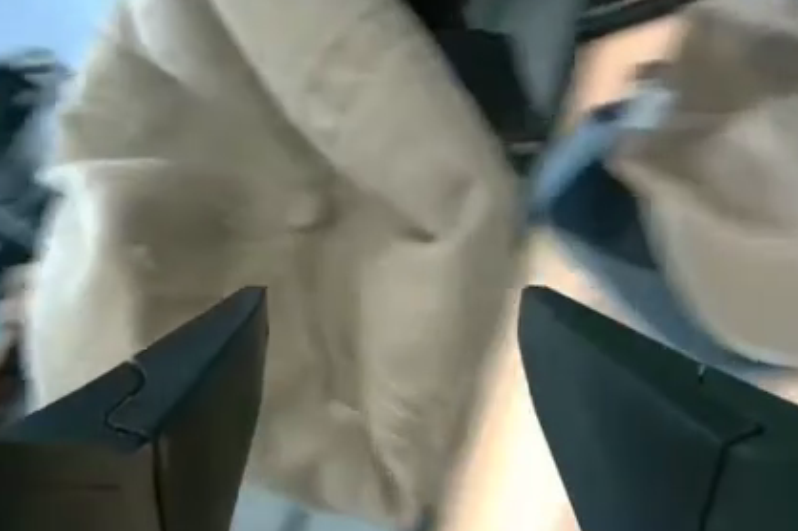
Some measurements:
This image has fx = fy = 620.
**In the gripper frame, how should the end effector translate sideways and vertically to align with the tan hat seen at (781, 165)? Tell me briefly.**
Shift 299 millimetres right and 60 millimetres down.

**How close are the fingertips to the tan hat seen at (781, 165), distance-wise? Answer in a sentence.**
The distance separating the tan hat seen at (781, 165) from the fingertips is 439 millimetres.

